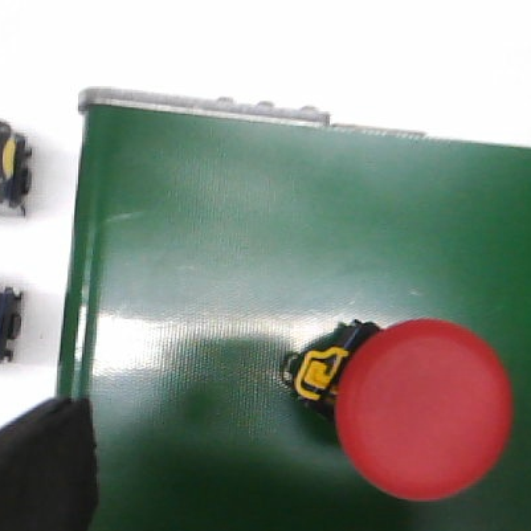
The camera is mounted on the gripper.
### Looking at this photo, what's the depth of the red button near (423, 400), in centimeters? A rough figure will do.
14 cm

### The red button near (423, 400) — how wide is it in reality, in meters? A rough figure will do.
0.04 m

